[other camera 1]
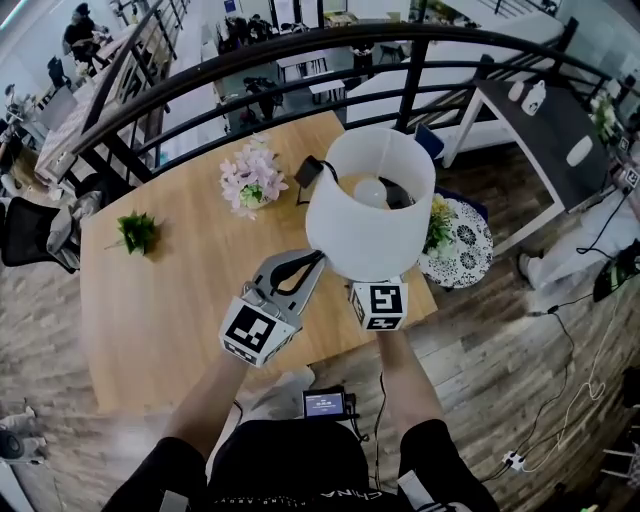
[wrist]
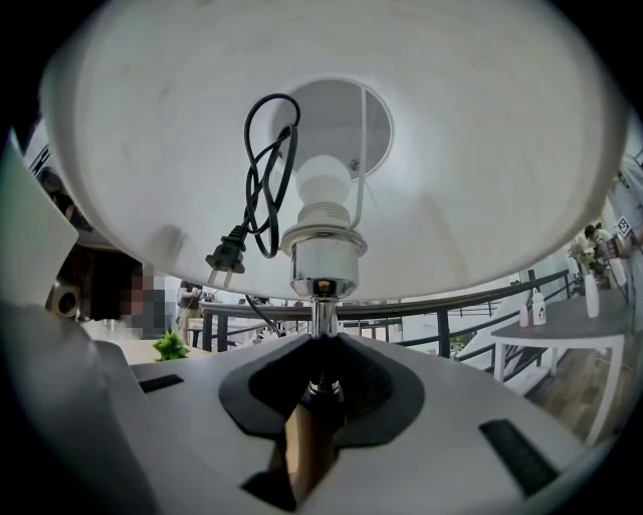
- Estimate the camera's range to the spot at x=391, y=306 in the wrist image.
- About 814 mm.
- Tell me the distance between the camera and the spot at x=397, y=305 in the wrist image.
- It's roughly 817 mm from the lens.
